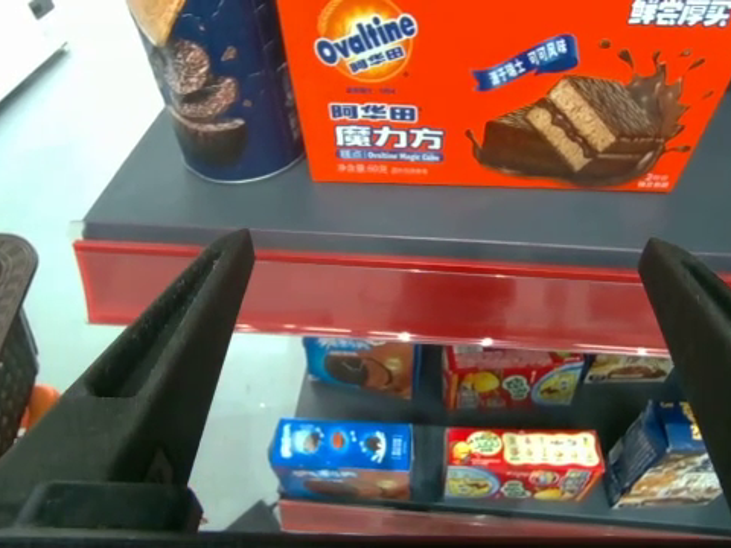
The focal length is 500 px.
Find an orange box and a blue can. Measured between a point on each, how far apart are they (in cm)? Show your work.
Orange box: pixel (550, 93), depth ≈ 20.8 cm
Blue can: pixel (212, 38), depth ≈ 19.9 cm
Offset in the image plane ≈ 13.9 cm
Depth offset = 20.8 - 19.9 = 0.9 cm
Distance = √(offset in the image plane² + depth offset²) = √(13.9² + 0.9²) = 13.9 cm
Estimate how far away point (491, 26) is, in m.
0.19
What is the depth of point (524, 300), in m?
0.23
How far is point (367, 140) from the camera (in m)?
0.23
